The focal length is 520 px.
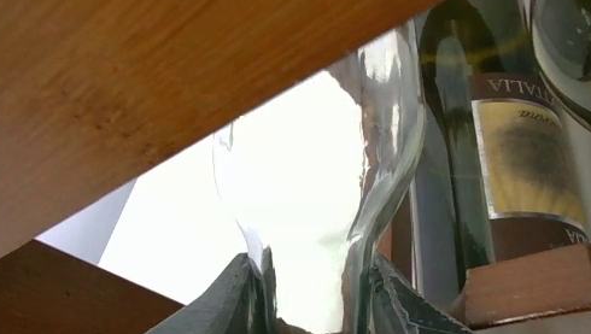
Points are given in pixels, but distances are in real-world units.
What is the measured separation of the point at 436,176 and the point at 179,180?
42.2 centimetres

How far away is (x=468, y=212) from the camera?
20.9 cm

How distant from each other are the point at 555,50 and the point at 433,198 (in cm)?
12.1

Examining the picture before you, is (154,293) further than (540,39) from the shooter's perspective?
Yes

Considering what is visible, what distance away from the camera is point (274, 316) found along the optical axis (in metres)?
0.10

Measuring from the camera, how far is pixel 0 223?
0.274 feet

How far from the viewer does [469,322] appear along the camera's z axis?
104mm

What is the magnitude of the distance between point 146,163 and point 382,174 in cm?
6.8

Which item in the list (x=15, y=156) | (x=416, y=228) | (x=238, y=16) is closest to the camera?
(x=238, y=16)

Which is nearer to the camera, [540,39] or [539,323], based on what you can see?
[539,323]

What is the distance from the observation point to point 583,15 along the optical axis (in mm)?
106

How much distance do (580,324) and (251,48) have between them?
0.274 feet

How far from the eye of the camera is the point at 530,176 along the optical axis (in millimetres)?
204

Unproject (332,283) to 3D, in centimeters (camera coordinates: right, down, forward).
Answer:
(0.8, 2.7, 11.6)

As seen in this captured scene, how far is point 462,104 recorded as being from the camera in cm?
23.8

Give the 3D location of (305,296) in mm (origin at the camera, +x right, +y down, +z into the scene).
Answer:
(2, 29, 115)

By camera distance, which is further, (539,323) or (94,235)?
(94,235)

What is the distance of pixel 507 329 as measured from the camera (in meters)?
0.10

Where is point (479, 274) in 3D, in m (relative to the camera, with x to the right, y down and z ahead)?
(0.039, 0.023, 0.108)

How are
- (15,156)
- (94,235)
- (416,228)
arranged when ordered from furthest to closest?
(94,235) > (416,228) > (15,156)

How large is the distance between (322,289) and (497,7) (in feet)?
0.70

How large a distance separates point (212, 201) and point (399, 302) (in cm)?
43.4

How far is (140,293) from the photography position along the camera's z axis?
15.3 cm
